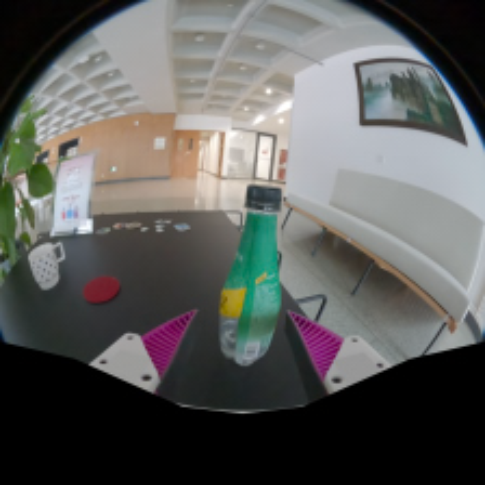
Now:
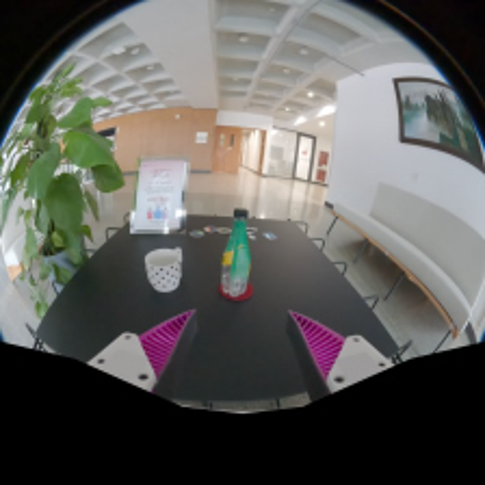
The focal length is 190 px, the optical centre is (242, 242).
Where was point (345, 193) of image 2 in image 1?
[304, 186]
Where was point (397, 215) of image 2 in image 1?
[361, 201]
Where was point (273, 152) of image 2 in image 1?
[234, 154]
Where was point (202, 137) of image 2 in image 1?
[160, 143]
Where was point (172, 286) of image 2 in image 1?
[50, 284]
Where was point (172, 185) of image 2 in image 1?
[81, 181]
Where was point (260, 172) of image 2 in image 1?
[220, 174]
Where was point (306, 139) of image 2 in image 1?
[266, 138]
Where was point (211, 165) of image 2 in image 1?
[169, 171]
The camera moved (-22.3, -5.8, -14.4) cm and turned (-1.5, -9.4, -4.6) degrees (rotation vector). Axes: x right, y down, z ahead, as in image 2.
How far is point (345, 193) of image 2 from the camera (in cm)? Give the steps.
In image 1: (304, 186)
Lens distortion: too large to triangulate
Depth by eye ≈ 299.6 cm
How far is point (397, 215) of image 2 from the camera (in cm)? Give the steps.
In image 1: (361, 201)
Lens distortion: too large to triangulate
Depth by eye ≈ 158.2 cm
